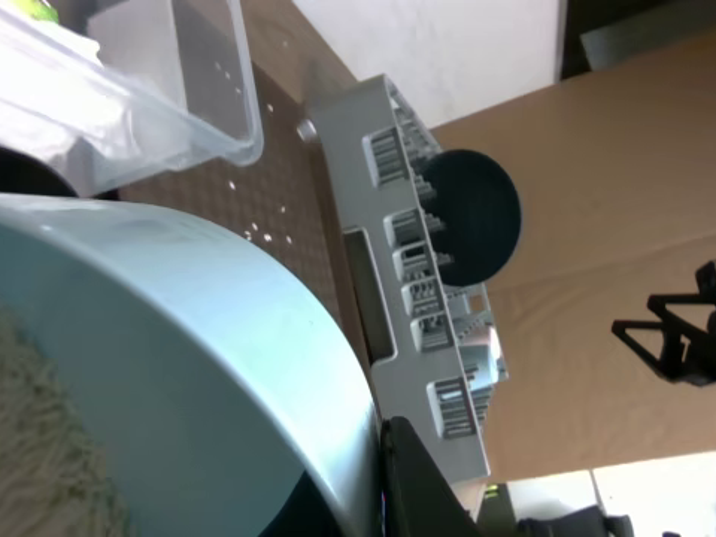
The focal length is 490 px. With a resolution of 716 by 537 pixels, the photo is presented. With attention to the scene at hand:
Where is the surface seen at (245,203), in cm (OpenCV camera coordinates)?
(-8.7, -5.0, 37.9)

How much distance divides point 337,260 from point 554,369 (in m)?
0.713

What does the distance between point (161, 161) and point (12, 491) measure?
12.3 centimetres

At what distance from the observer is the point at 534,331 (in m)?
1.050

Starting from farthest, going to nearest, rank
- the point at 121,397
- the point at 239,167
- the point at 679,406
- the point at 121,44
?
1. the point at 679,406
2. the point at 239,167
3. the point at 121,44
4. the point at 121,397

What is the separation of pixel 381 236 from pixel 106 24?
1.148 feet

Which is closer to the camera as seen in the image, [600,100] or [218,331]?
[218,331]

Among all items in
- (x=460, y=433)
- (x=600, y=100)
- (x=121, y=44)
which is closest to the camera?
(x=121, y=44)

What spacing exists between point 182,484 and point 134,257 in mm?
89

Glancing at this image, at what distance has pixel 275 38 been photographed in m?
0.545

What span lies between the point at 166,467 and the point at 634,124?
1.126 m

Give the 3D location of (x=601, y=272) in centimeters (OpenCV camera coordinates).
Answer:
(51.6, 0.8, 100.7)

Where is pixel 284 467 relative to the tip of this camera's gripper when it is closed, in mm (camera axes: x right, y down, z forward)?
(-20, 15, 23)

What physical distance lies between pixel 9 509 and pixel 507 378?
1050 millimetres

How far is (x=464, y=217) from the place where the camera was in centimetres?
72.5

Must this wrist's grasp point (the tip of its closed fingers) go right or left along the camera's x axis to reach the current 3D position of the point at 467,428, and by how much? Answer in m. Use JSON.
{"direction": "right", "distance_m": 0.117}

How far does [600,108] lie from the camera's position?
101.9cm

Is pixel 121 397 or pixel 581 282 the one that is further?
pixel 581 282

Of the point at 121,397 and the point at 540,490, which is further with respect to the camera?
the point at 540,490

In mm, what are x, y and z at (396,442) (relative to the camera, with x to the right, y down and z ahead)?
(6, 28, 79)

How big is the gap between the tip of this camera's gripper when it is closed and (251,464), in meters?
0.043

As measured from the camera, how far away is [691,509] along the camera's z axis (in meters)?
2.242

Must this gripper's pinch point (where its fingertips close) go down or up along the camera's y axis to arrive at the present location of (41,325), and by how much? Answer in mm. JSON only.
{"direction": "up", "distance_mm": 20}

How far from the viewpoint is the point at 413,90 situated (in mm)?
954

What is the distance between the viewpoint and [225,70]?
220mm

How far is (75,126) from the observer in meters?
0.162

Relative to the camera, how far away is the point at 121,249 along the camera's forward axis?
0.066m
